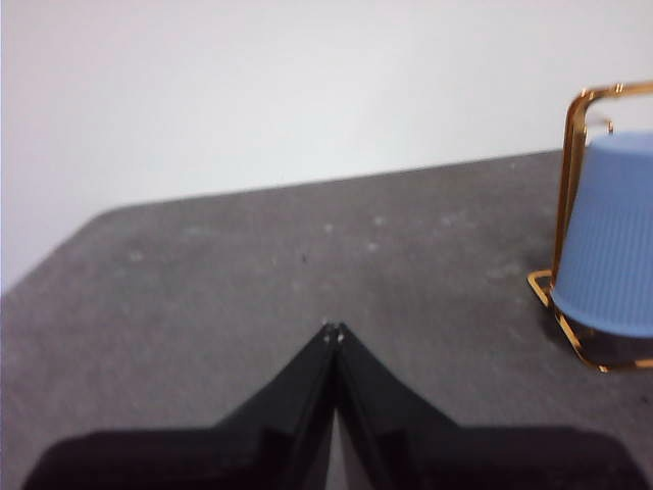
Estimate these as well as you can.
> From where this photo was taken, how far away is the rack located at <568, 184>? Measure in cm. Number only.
32.2
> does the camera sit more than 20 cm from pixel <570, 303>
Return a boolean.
True
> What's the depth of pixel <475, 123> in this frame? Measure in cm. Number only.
72.8
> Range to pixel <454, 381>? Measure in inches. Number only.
12.5
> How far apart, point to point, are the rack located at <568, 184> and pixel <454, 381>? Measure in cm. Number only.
15.7
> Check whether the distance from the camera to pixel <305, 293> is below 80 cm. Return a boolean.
True
